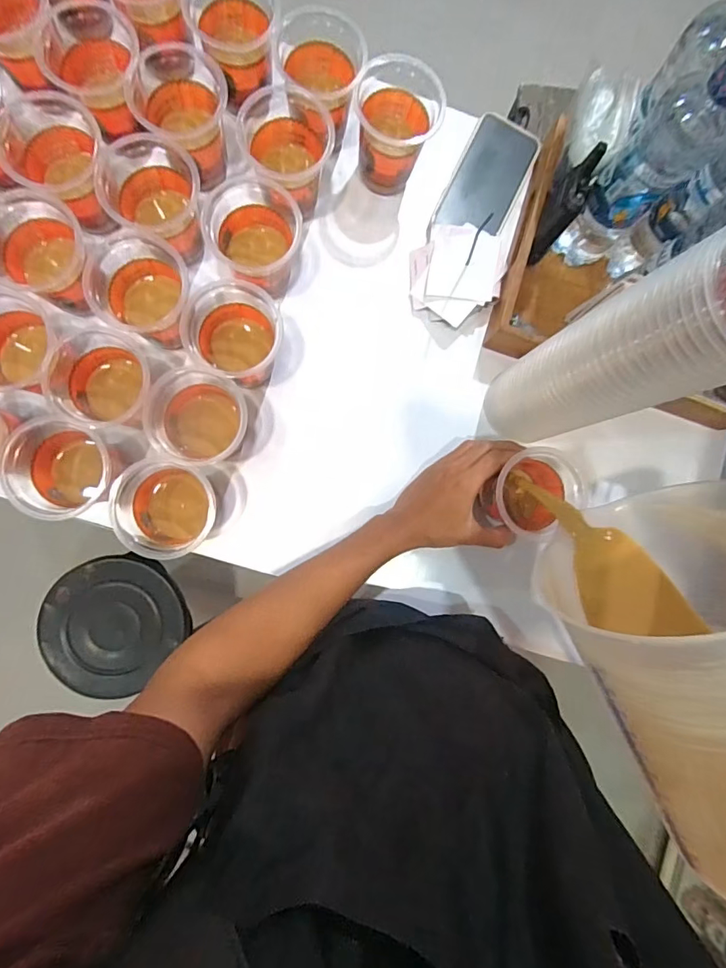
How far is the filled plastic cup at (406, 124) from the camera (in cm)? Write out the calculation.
Edges: (395, 53), (395, 196)
True size across the view ≈ 15.0 cm
Apparent size = 196 − 53 = 143 px
Focal length ≈ 490 px
Depth = focal length × true size / apparent size = 490 × 15.0 / 143 = 51.4 cm
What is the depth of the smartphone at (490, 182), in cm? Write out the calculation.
Edges: (489, 113), (429, 236)
True size across the view ≈ 16.5 cm
Apparent size = √((489 − 429)² + (236 − 113)²) = 137 px
Depth = focal length × true size / apparent size = 490 × 16.5 / 137 = 59.0 cm
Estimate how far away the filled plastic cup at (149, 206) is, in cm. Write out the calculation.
Edges: (101, 148), (197, 262)
True size across the view ≈ 14.9 cm
Apparent size = √((197 − 101)² + (262 − 148)²) = 149 px
Depth = focal length × true size / apparent size = 490 × 14.9 / 149 = 49.0 cm
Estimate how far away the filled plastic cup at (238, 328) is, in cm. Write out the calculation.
Edges: (239, 282), (239, 385)
True size across the view ≈ 10.4 cm
Apparent size = 385 − 282 = 103 px
Depth = focal length × true size / apparent size = 490 × 10.4 / 103 = 49.5 cm
